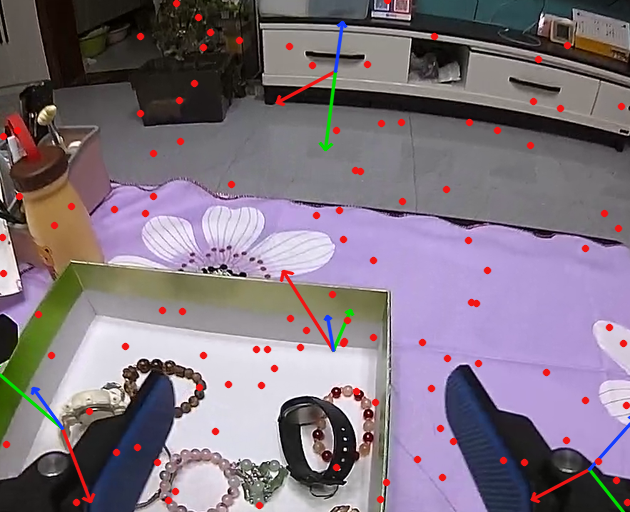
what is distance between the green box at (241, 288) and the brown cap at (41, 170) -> Roughly 9 in
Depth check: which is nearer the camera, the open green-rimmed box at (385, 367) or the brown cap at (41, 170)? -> The open green-rimmed box
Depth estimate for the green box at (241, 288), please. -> Roughly 13 in
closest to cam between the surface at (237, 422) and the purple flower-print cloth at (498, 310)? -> The surface at (237, 422)
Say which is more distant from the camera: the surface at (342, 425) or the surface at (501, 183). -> The surface at (501, 183)
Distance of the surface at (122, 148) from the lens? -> Roughly 63 in
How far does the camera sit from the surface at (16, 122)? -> Roughly 14 in
